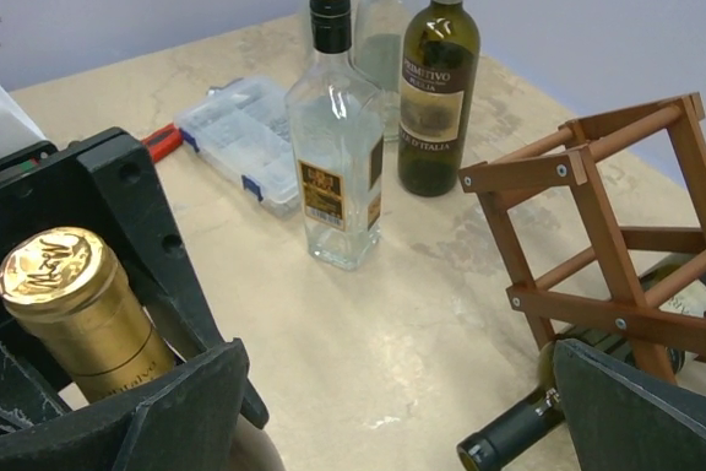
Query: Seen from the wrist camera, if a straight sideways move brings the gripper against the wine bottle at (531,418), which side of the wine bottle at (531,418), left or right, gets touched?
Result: left
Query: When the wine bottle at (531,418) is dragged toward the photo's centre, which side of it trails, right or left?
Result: right
